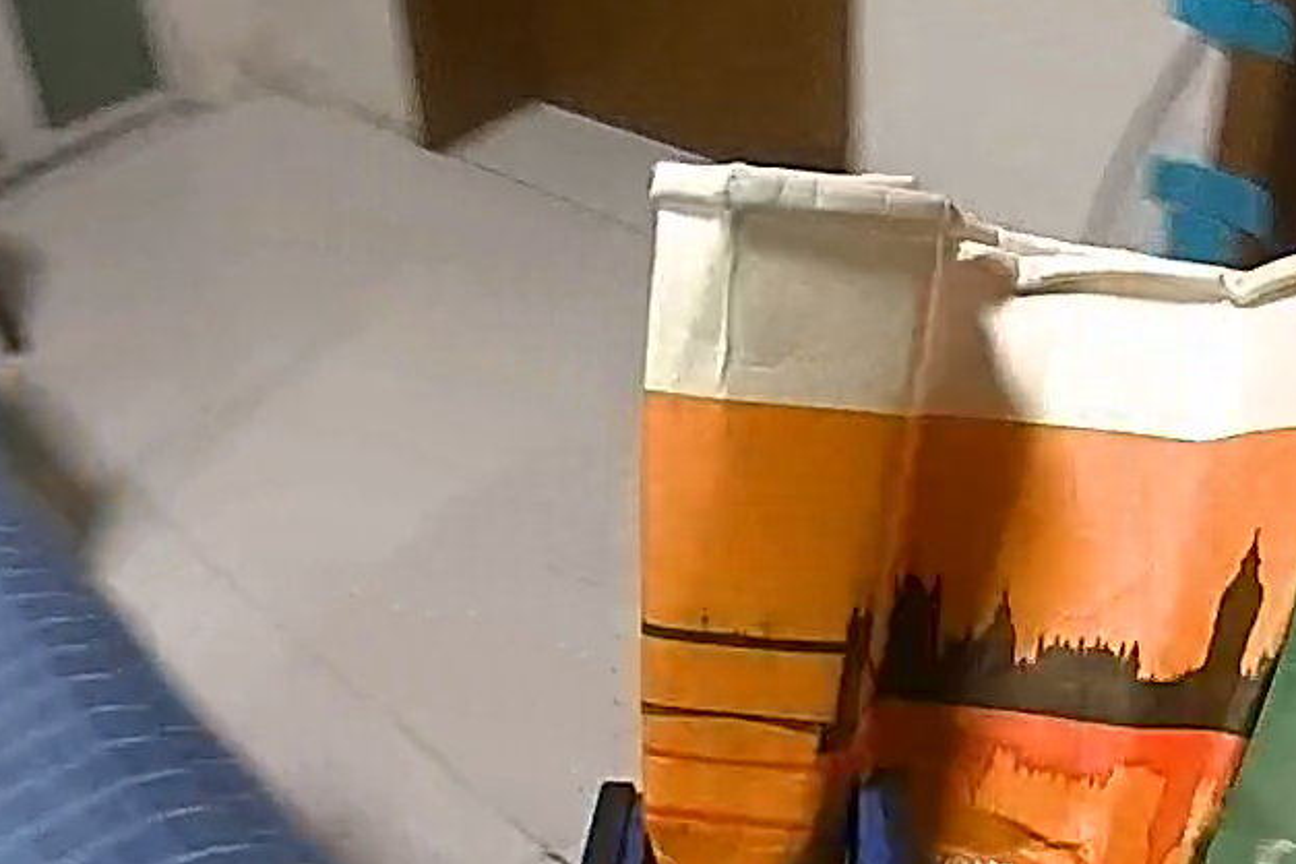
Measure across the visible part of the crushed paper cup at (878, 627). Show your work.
Physical size ~ 5.9 cm
Edge pixels: (641, 614), (1279, 650)
Size in the image = sqrt((1279 - 641)**2 + (650 - 614)**2) = 639 px
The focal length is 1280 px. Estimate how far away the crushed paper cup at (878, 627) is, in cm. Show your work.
Depth = focal length * physical size / size in the image = 1280 * 5.9 / 639 = 11.8 cm
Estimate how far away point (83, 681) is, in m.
0.259
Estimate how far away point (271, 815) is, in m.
0.249
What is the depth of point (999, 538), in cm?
12.0
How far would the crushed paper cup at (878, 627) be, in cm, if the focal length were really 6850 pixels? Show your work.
Depth = focal length * physical size / size in the image = 6850 * 5.9 / 639 = 63.2 cm
